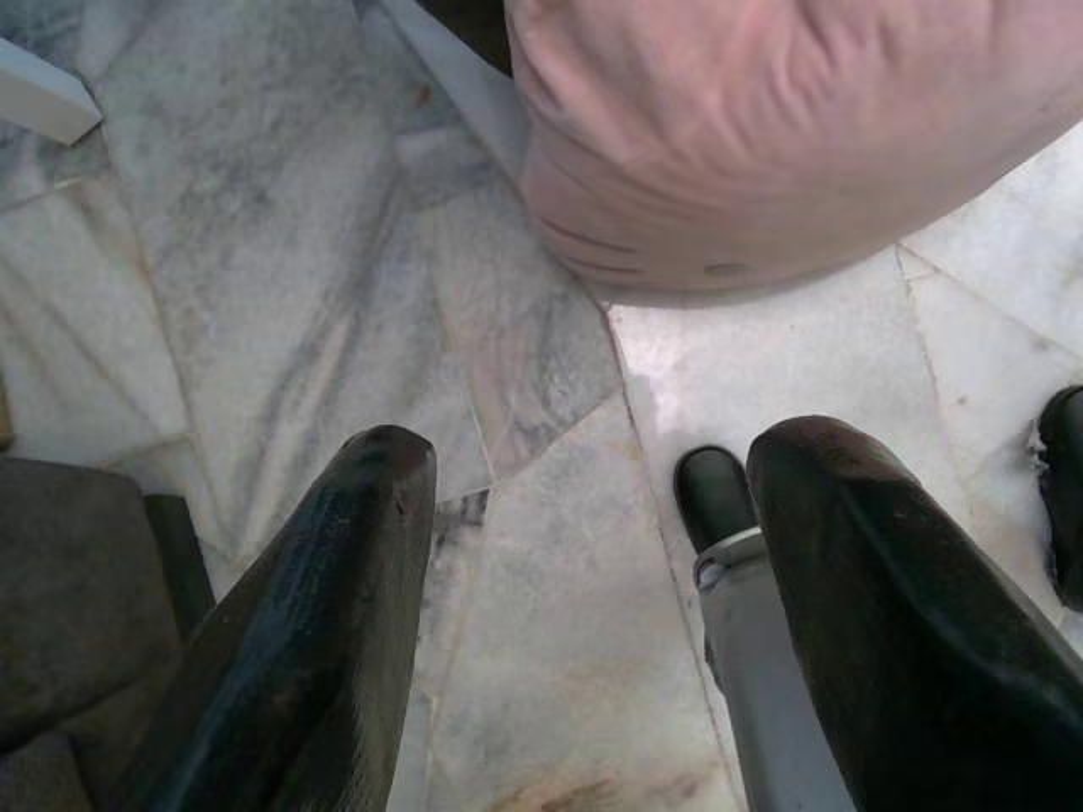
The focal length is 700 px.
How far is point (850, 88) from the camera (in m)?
0.330
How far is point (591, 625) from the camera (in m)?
0.645
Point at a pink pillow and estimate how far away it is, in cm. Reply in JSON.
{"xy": [779, 136], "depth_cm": 34.3}
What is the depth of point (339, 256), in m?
0.676
